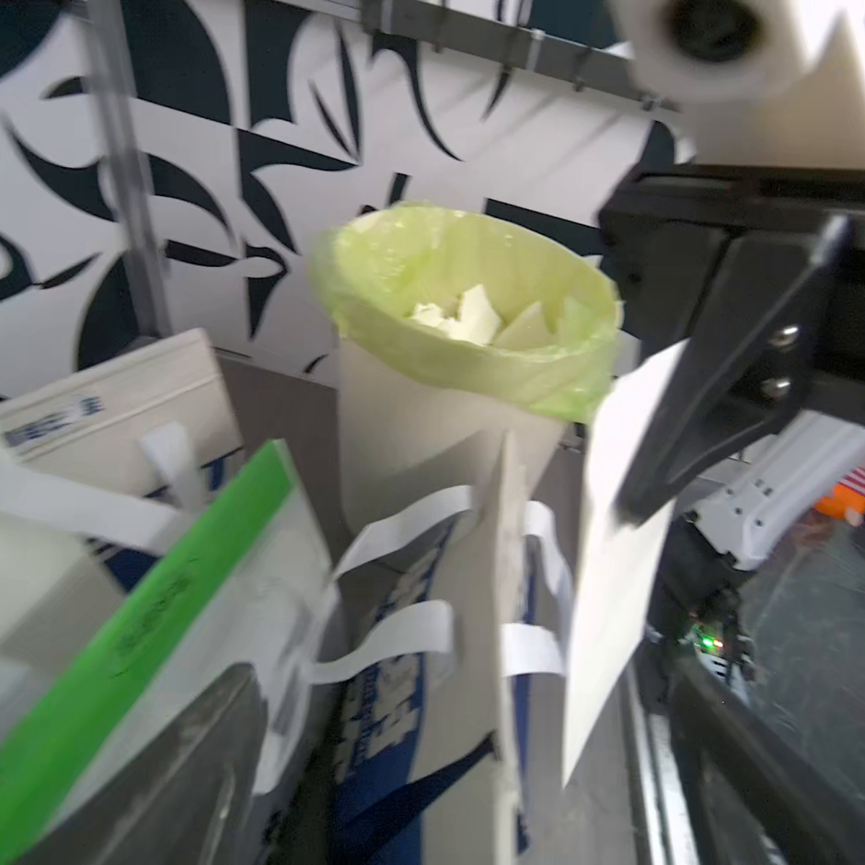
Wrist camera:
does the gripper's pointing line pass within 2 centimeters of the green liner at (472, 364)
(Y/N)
N
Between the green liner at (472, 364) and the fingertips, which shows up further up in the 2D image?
The green liner at (472, 364)
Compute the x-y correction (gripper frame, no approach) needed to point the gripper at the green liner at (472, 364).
Right: 1.2 centimeters, then down: 3.7 centimeters
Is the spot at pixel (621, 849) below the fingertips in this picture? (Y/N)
Y
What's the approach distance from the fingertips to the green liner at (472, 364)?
About 26.1 centimeters
